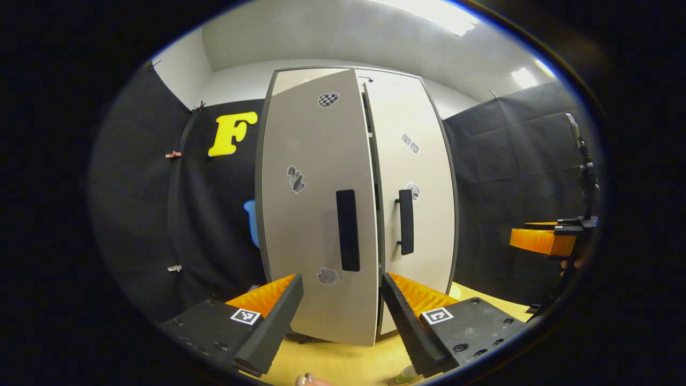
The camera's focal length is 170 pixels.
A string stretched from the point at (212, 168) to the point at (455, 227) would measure 108cm.
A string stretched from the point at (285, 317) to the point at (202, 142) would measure 107cm.
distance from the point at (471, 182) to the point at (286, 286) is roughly 123cm
